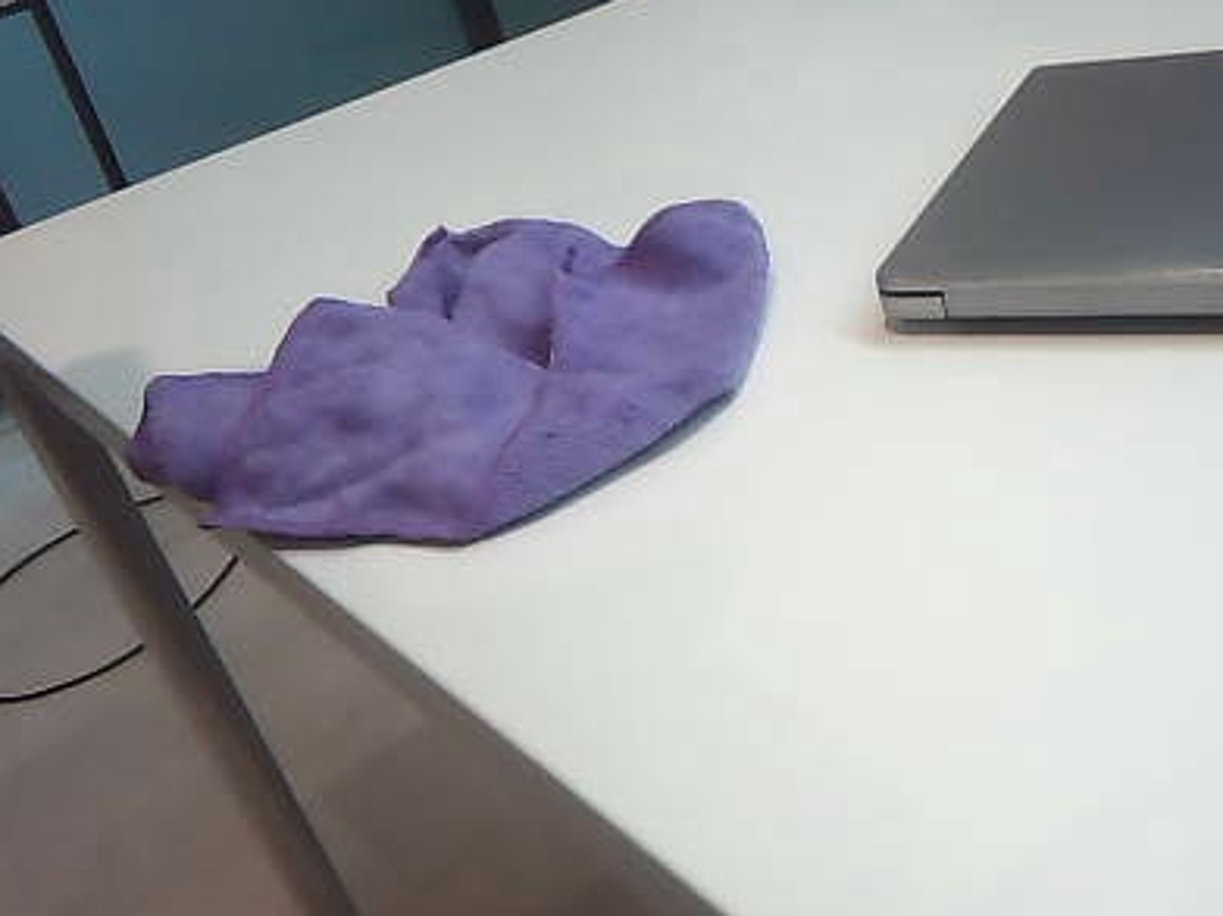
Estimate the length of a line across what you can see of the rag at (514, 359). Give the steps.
Physical size ~ 23.0 cm
Opposite edges: (203, 524), (762, 229)
Apparent size = sqrt((762 - 203)**2 + (524 - 229)**2) = 632 px
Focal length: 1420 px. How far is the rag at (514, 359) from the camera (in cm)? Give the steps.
Distance from the camera = focal length * physical size / apparent size = 1420 * 23.0 / 632 = 51.7 cm
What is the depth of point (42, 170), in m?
2.610
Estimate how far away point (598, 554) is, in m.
0.412
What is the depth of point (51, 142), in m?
2.612
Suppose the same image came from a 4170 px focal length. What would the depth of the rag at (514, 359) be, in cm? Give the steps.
Distance from the camera = focal length * physical size / apparent size = 4170 * 23.0 / 632 = 151.8 cm
